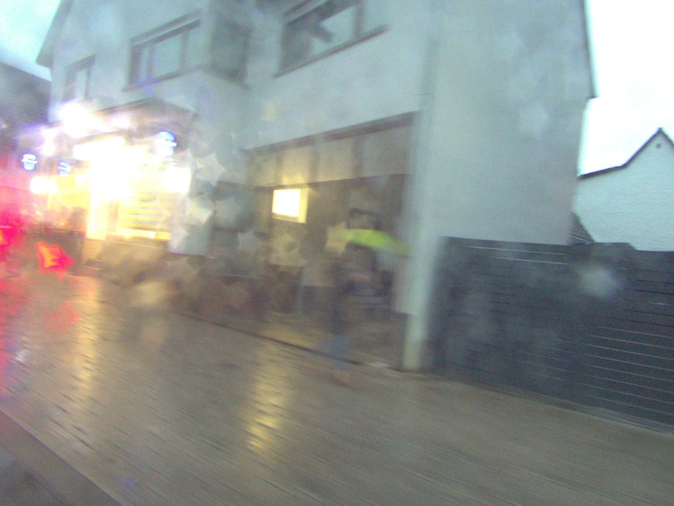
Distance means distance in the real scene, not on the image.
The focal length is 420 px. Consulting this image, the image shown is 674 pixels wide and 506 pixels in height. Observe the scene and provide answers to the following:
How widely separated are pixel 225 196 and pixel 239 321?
2.46 m

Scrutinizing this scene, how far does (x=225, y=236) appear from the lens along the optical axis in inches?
328

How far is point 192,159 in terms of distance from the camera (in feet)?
28.7

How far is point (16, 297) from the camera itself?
774 cm

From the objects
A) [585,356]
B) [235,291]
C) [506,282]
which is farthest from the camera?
[235,291]

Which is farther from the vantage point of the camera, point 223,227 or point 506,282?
point 223,227

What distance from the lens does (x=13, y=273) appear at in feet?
30.2

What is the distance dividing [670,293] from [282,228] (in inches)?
305

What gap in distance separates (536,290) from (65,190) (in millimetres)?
13167

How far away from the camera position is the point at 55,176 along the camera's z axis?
13.4 m

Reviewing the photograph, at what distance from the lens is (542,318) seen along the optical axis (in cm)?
499

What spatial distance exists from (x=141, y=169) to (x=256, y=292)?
4496mm

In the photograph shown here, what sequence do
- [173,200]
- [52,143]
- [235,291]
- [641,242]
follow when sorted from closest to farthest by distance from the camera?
[235,291] → [173,200] → [52,143] → [641,242]

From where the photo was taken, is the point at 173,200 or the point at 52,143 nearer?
the point at 173,200

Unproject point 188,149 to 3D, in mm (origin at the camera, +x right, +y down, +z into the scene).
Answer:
(-3095, -2081, 8761)

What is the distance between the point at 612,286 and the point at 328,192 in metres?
7.52

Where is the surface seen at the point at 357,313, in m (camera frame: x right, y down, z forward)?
(0.23, 0.65, 4.68)

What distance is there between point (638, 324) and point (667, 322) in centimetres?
26

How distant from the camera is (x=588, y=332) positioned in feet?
15.5

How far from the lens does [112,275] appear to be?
10322 millimetres

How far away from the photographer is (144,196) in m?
10.0

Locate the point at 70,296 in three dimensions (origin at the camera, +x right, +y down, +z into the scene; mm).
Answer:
(-5378, 839, 8440)
